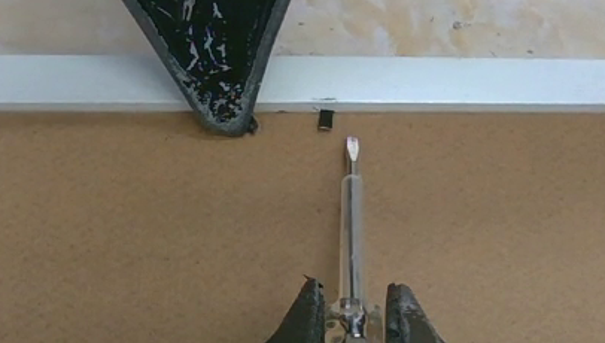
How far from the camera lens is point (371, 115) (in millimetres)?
212

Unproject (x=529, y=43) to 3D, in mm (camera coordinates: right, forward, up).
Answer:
(85, 237, 48)

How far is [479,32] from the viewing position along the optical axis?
0.787ft

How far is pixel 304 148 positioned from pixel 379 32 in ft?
0.214

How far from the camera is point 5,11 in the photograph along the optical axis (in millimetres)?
248

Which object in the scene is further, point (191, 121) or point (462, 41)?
point (462, 41)

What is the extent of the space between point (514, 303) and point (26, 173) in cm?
14.9

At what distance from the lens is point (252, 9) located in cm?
17.3

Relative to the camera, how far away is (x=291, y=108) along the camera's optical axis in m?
0.212

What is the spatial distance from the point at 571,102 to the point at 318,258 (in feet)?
0.358

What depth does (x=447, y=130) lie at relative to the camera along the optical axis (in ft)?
0.681

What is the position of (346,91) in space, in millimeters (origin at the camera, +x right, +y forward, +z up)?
(15, 218, 27)

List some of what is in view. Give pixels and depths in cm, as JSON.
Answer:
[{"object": "backing board", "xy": [17, 248], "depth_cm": 19.2}]

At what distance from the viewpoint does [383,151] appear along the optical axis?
7.95 inches

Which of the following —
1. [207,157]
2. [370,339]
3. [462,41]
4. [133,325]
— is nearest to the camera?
[370,339]

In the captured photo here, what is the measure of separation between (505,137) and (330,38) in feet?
0.246

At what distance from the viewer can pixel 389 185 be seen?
0.639 ft

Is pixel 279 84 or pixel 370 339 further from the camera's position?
pixel 279 84
